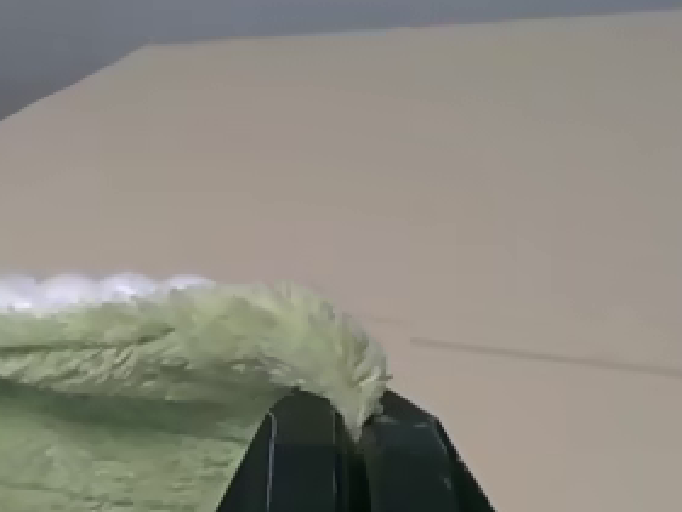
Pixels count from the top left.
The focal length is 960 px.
What is the direct line distance between the spot at pixel (23, 501) and the spot at pixel (88, 321) (cm)? Number only. -> 4.7
Does the spot at pixel (44, 493) lie beyond 14 centimeters of the camera? Yes or no? -> Yes.
I need to know which of the spot at pixel (23, 501) and the spot at pixel (100, 331) is farther from the camera. -> spot at pixel (23, 501)
Checking: how far is the spot at pixel (88, 321) from my camera right now (cm)? Number only. -> 15.0
Tell me the distance from the viewpoint to the spot at pixel (25, 501). I need it in cm. Number only. -> 17.3
